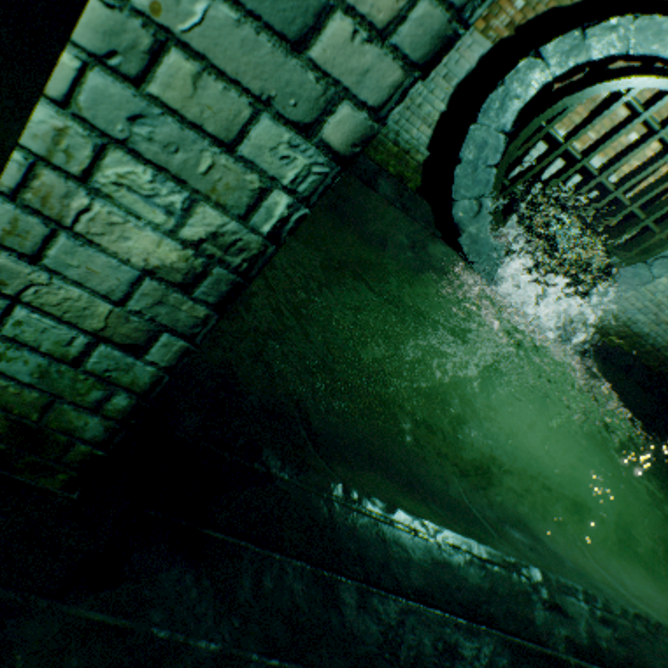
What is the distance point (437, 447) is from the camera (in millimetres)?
3831

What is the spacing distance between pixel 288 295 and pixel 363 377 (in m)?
0.84

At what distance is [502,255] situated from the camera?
6.55 m

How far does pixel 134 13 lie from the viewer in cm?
75

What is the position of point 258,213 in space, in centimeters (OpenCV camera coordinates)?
(-13, -21, 95)

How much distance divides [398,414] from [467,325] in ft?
8.33

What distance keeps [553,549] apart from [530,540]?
0.26m

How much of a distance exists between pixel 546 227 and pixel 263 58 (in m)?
6.56

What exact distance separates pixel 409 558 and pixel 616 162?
5136 mm

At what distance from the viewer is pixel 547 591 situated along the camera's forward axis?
285cm

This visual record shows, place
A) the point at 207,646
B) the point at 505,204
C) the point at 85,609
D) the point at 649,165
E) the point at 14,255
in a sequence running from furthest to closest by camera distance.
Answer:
1. the point at 505,204
2. the point at 649,165
3. the point at 207,646
4. the point at 85,609
5. the point at 14,255

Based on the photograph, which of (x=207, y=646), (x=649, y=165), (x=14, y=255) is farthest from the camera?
(x=649, y=165)

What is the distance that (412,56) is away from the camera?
0.80 meters

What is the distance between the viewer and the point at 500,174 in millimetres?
5910

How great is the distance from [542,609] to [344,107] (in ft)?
8.73

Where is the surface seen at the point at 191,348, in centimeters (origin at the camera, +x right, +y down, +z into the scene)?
(-28, 2, 112)

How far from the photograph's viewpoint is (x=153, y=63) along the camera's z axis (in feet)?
2.59

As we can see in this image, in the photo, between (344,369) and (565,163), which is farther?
(565,163)

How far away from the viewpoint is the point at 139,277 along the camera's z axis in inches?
39.9

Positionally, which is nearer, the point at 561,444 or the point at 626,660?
the point at 626,660

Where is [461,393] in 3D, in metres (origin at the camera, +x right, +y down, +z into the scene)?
(1.16, 0.52, 5.08)

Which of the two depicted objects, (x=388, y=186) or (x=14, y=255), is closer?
(x=14, y=255)

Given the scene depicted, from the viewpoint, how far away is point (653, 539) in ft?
18.5
